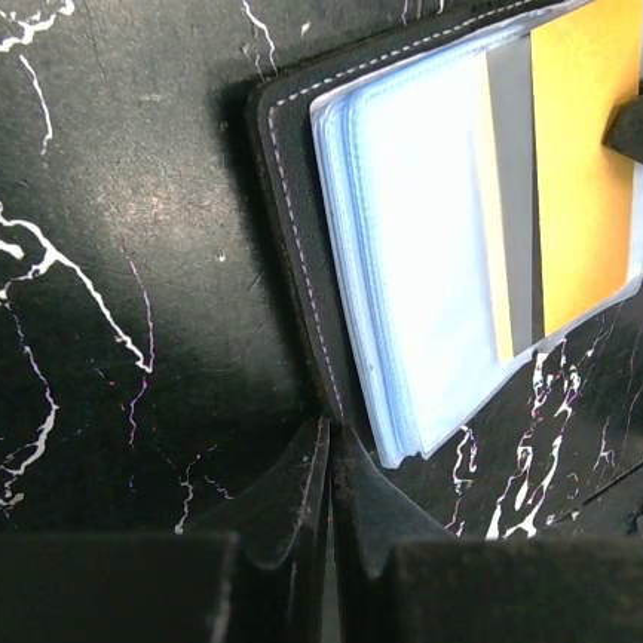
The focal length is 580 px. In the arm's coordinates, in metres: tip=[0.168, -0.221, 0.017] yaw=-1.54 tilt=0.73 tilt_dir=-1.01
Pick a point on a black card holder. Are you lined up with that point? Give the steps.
Black card holder: pixel (279, 107)
Spot straight below the gripper: (321, 427)
Error right in the image ≈ -0.014 m
Error up in the image ≈ 0.079 m
Image right, in the arm's axes = (cos(yaw), sin(yaw)) = (cos(-1.54), sin(-1.54)) = (0.031, -1.000)
Image up, in the arm's axes = (-sin(yaw), cos(yaw)) = (1.000, 0.031)
Move = error right × image right + error up × image up = -0.014 × (0.031, -1.000) + 0.079 × (1.000, 0.031) = (0.079, 0.016) m
New position = tip + move = (0.168, -0.221) + (0.079, 0.016) = (0.247, -0.205) m
Length of the move = √(0.079² + 0.016²) = 0.081 m
Lined up (within 0.02 m)? 0.081 ≥ 0.02, so no
